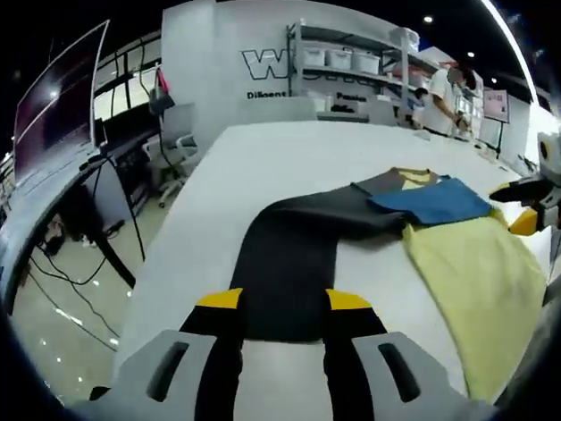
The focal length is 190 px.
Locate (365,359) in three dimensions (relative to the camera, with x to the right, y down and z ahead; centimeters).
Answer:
(2.8, 4.9, 4.3)

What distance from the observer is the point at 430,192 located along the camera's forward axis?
278mm

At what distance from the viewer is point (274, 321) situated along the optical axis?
0.425 ft

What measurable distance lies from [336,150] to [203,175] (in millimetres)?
347

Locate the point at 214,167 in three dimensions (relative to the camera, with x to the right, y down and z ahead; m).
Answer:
(-0.151, -0.098, 0.410)

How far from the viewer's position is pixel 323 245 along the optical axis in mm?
197

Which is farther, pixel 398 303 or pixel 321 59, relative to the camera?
pixel 321 59

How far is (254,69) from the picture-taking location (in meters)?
1.994

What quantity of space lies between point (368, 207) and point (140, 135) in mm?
2245

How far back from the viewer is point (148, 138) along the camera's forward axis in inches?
65.17

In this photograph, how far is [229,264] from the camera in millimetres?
184

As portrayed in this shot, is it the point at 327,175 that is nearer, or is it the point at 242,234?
the point at 242,234

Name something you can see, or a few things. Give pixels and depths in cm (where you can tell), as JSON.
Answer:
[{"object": "dark sleeve", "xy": [291, 258], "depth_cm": 18.4}, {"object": "yellow template", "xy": [474, 272]}, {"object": "garment", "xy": [365, 206], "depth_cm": 25.1}]

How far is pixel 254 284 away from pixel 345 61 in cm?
244.0

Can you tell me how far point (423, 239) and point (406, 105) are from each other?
2.743 meters

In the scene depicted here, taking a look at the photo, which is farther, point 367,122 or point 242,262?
point 367,122

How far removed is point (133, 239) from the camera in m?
1.332

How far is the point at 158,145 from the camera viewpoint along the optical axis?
1.632 m
